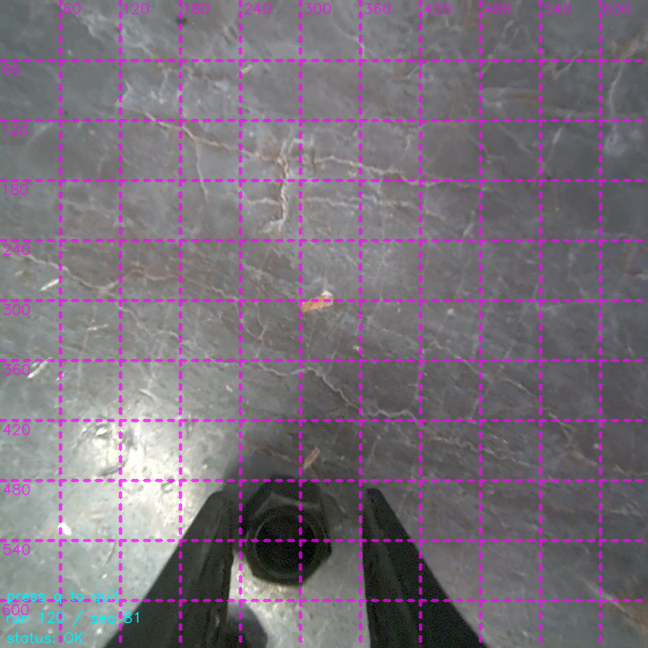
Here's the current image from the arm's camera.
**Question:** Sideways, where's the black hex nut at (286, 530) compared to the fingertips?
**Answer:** Measured left/right from the fingertips, the black hex nut at (286, 530) sits 4 mm left.

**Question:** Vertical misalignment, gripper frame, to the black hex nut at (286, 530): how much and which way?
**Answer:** Measured in the wrist cam image, the black hex nut at (286, 530)'s vertical distance from the end effector's aim line is 1 mm down.

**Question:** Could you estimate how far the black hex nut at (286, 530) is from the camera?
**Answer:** Relative to the camera, the black hex nut at (286, 530) sits at a depth of 94 mm.

